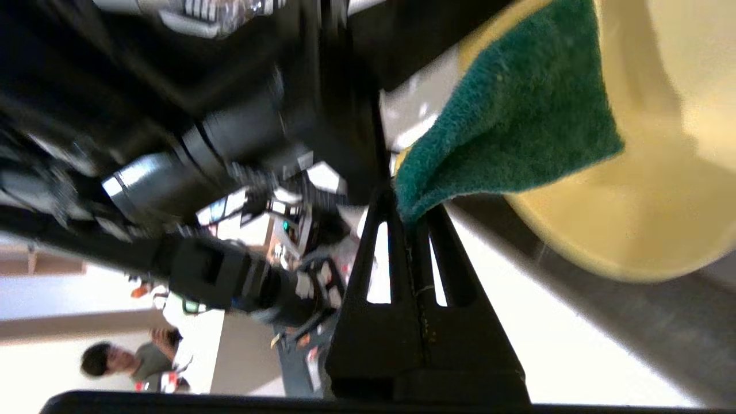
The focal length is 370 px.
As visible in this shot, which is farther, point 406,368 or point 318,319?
point 318,319

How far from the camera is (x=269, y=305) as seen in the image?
49.1 cm

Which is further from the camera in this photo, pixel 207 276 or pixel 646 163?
pixel 207 276

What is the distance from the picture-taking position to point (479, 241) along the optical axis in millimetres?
312

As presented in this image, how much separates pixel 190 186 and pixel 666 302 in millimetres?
281

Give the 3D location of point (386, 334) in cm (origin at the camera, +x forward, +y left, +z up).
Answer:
(7.3, -0.3, -2.5)

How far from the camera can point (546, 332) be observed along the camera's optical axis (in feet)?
0.839

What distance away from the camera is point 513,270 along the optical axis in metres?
0.281

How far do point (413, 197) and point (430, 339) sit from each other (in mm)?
39

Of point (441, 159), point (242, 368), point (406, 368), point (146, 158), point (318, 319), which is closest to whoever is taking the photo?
point (406, 368)

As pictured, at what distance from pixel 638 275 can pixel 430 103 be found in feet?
0.790

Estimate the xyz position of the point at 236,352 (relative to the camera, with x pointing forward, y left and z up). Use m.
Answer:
(1.480, 0.540, -0.586)

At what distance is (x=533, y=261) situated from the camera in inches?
10.85

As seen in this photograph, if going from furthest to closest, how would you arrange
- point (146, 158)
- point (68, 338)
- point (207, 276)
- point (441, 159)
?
point (68, 338) > point (207, 276) > point (146, 158) > point (441, 159)

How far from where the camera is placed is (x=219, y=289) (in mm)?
425

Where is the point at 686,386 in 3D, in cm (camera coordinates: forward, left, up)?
(18.9, -16.3, -9.3)

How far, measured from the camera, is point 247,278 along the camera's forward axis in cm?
45.2

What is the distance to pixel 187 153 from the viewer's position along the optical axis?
0.152 metres

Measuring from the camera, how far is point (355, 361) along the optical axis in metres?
0.068

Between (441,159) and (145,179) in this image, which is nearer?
(441,159)

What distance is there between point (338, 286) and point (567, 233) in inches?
14.86

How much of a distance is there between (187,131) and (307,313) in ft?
1.400

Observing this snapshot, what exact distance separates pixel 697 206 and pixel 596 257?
0.190ft
